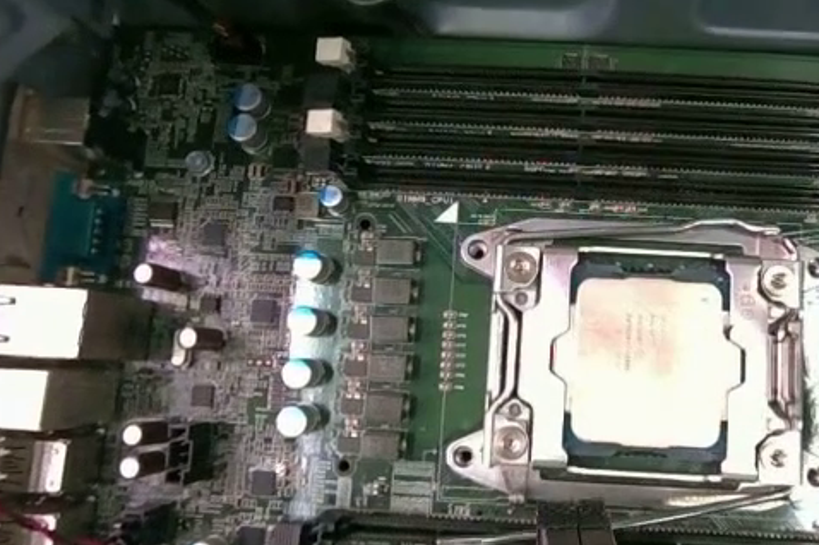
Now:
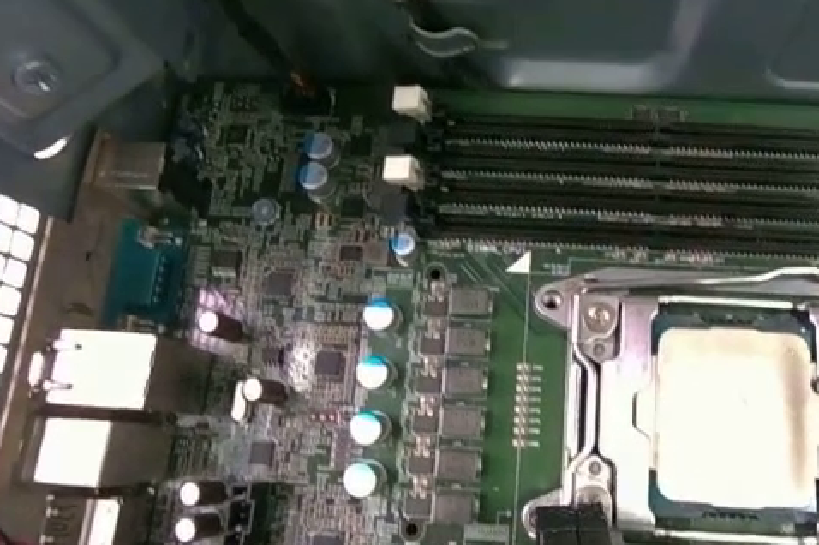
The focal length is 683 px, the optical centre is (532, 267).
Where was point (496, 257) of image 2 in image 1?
[424, 207]
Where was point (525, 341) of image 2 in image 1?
[451, 289]
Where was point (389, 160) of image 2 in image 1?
[312, 113]
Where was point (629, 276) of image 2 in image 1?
[553, 226]
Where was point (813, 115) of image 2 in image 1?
[744, 62]
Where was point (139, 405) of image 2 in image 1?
[74, 355]
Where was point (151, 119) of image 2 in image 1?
[80, 70]
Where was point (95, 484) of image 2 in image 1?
[37, 428]
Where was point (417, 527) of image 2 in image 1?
[348, 463]
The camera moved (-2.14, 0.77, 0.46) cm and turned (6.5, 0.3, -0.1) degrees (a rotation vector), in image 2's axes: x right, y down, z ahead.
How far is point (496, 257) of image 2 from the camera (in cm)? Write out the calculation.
Same point in image 1: (424, 207)
Lens distortion: small
With the camera's turn undone = (424, 207) rotated by (-6.5, -0.3, 0.1) degrees = (421, 284)
Disparity in x = 421 − 496 = -75 px
Pixels from centre = 421 − 532 = -111 px
Depth = (focal length × move right − pixels from centre × move ahead) ÷ disparity = (683 × (-2.14) − (-111) × 0.46) ÷ (-75) = (-1461.62 − (-51.06)) ÷ (-75) = -1410.56 ÷ (-75) = 18.8 cm
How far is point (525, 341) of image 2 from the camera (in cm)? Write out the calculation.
Same point in image 1: (451, 289)
Lens distortion: small
With the camera's turn undone = (451, 289) rotated by (-6.5, -0.3, 0.1) degrees = (446, 367)
Disparity in x = 446 − 525 = -79 px
Pixels from centre = 446 − 532 = -86 px
Depth = (focal length × move right − pixels from centre × move ahead) ÷ disparity = (683 × (-2.14) − (-86) × 0.46) ÷ (-79) = (-1461.62 − (-39.56)) ÷ (-79) = -1422.06 ÷ (-79) = 18.0 cm
